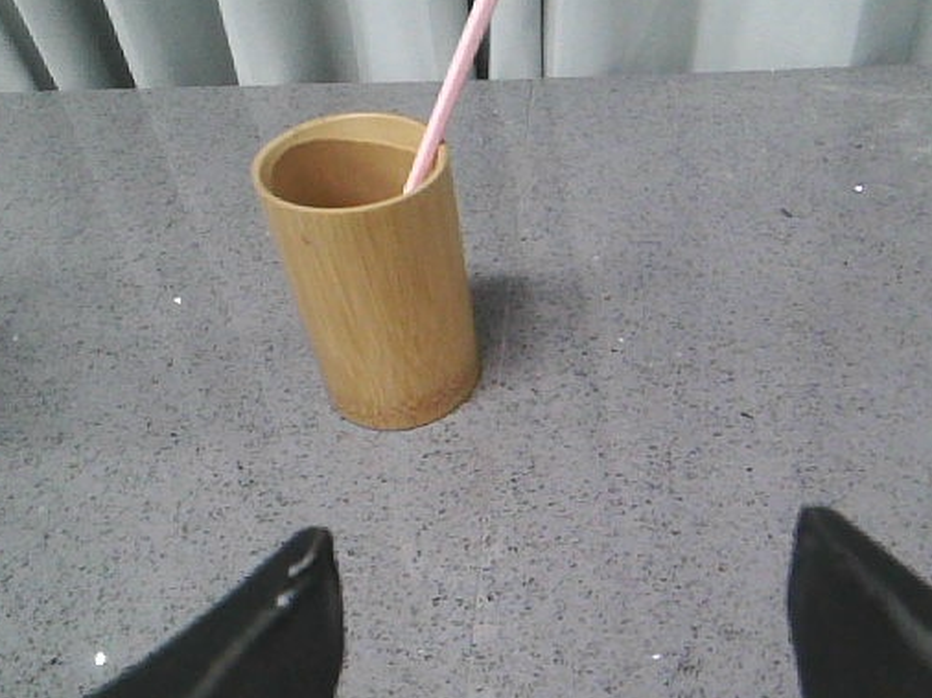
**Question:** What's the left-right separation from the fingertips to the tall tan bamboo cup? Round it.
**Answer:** 8 cm to the left

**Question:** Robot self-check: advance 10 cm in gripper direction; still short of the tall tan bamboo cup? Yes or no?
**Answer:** Yes

